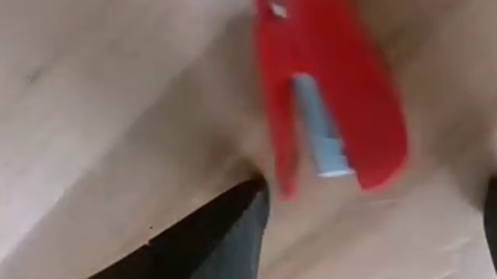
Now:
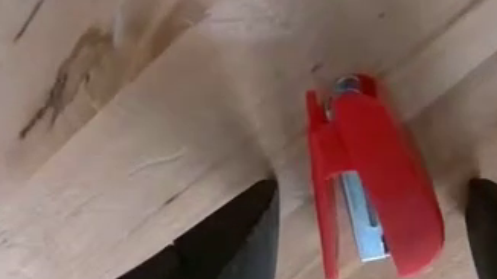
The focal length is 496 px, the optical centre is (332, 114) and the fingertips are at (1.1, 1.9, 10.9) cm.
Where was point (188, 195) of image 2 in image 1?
[57, 74]
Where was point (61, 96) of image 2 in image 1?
out of view
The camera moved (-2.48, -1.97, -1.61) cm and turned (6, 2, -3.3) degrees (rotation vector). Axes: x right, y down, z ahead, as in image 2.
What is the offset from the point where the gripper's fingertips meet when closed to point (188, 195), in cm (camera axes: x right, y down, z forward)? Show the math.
Match in image 1: (57, 74)
Lens distortion: small
With the camera's turn undone = (57, 74) rotated by (-6, -2, 3.3) degrees = (37, 109)
Shift in x = 37 − 188 = -151 px
Pixels from centre = 37 − 332 = -295 px
Depth = (focal length × move right − pixels from centre × move ahead) / shift = (496 × (-2.48) − (-295) × (-1.61)) / (-151) = (-1230.08 − 474.95) / (-151) = -1705.03 / (-151) = 11.3 cm
Right of the camera = (x − centre x) × depth / focal length = (188 − 332) × 11.3 / 496 = -3.3 cm
Down from the camera = (y − centre y) × depth / focal length = (195 − 114) × 11.3 / 496 = 1.8 cm
From the fingertips = (right, down, depth) − fingertips = (-3.3, 1.8, 11.3) − (1.1, 1.9, 10.9) = (-4.4, -0.1, 0.4) cm
Between the fingers? maybe
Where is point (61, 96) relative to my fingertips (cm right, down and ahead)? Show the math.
Match in image 1: out of view, so can't triangulate
Depth ≈ 10.3 cm
Right of the camera = (x − centre x) × depth / focal length = (61 − 332) × 10.3 / 496 = -5.6 cm
Down from the camera = (y − centre y) × depth / focal length = (96 − 114) × 10.3 / 496 = -0.4 cm
From the fingertips = (right, down, depth) − fingertips = (-5.6, -0.4, 10.3) − (1.1, 1.9, 10.9) = (-6.7, -2.3, -0.6) cm
Between the fingers? no
